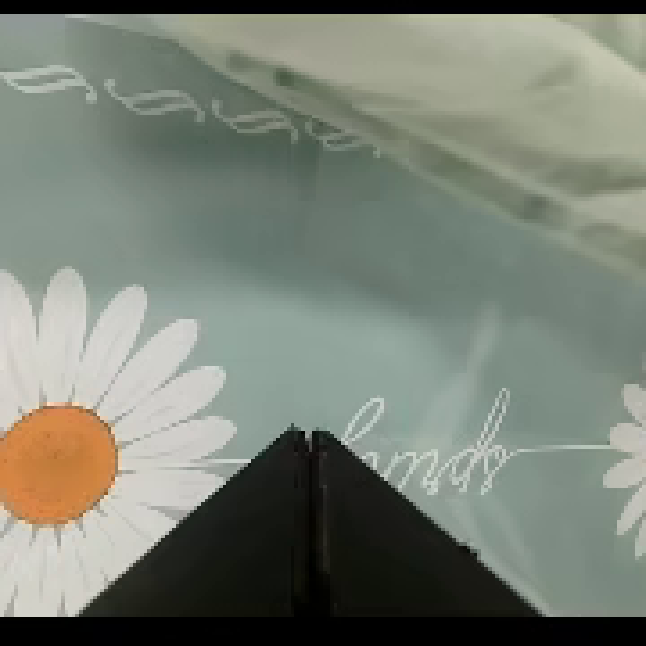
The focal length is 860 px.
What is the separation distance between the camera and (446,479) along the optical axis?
13.64 inches

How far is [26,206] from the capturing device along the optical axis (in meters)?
0.245

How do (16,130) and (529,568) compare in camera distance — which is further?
(529,568)

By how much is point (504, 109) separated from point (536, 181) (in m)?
0.034

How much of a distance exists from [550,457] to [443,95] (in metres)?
0.165

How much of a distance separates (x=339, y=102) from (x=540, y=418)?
165 millimetres

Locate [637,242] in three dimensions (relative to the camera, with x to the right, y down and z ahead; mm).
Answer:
(142, -37, 391)

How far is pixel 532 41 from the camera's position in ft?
1.113

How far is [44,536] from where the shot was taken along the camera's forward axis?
260mm

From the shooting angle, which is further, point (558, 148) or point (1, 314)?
point (558, 148)

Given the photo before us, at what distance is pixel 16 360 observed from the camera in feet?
0.816

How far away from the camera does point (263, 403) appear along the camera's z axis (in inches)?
11.64

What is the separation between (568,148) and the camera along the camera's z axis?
0.360m

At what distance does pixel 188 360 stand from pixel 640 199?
22.7 cm

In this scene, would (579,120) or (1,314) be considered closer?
(1,314)

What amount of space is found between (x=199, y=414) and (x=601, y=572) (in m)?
0.231

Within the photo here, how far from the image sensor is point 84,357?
260 millimetres

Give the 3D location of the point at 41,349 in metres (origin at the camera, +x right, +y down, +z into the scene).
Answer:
(-0.082, 0.008, 0.252)

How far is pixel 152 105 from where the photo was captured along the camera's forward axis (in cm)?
26.1

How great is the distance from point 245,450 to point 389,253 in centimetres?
8.9

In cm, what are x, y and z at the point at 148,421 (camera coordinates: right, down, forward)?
(-5.5, 3.1, 27.3)
